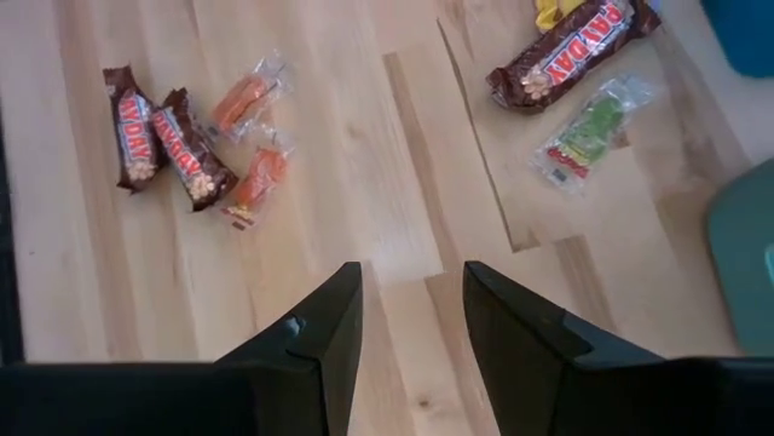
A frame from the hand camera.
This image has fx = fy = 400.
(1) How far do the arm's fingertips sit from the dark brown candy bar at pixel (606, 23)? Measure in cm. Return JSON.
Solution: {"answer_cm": 21}
